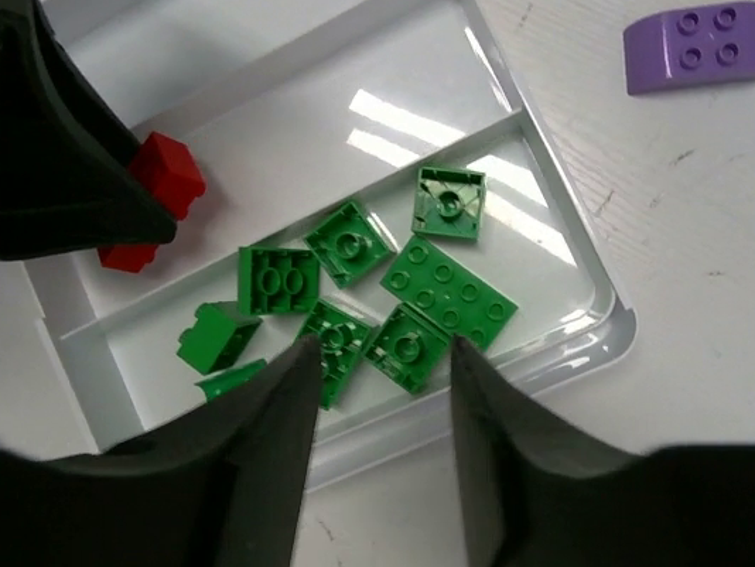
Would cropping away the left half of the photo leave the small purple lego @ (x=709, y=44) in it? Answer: Yes.
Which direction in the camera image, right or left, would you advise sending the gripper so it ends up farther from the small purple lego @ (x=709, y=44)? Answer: Left.
